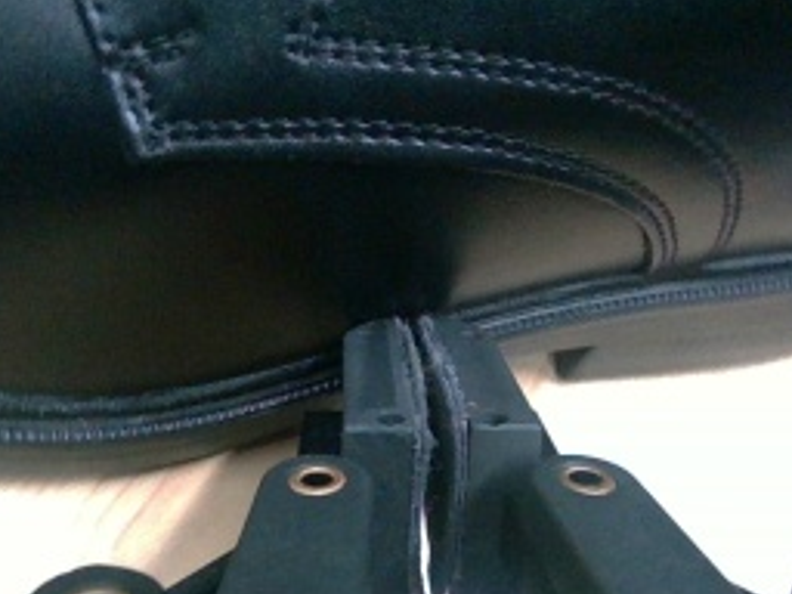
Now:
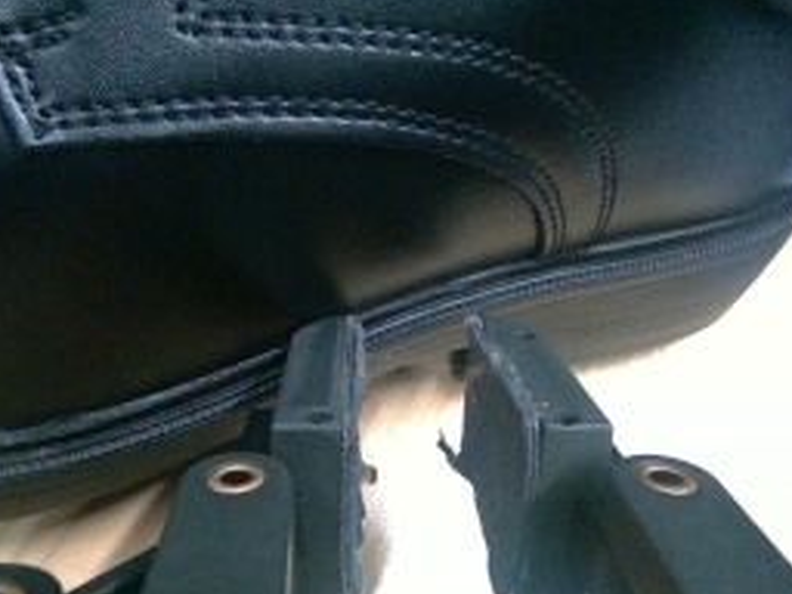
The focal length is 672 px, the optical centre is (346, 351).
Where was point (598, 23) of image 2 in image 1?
moved
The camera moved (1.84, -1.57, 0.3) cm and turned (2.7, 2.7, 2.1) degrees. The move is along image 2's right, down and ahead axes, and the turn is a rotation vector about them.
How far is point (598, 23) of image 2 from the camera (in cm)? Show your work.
In image 1: it moved, so can't triangulate
Depth by eye ≈ 11.2 cm
